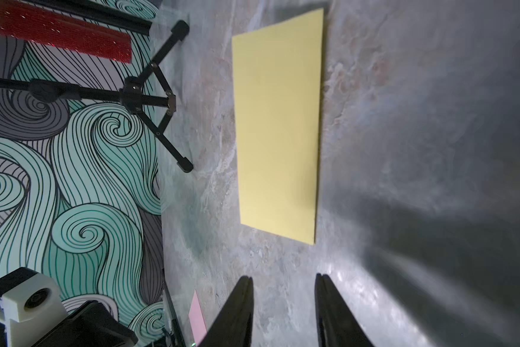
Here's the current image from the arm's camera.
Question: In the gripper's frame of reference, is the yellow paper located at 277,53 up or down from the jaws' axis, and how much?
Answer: 9.5 centimetres up

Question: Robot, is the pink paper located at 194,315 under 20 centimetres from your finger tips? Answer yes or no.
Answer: No

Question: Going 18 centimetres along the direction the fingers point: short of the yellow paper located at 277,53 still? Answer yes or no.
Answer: No

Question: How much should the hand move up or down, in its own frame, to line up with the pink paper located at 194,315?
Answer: 30.6 centimetres down

